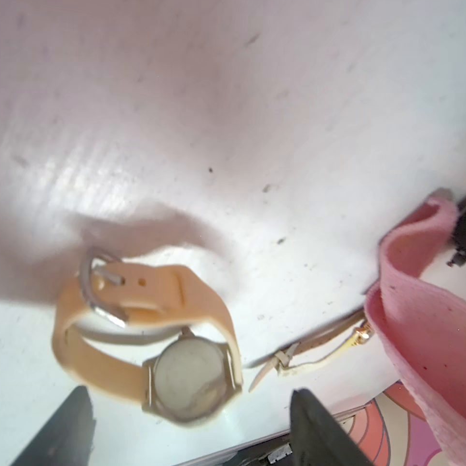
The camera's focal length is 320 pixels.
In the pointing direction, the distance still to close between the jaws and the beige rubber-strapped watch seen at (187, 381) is 19mm.
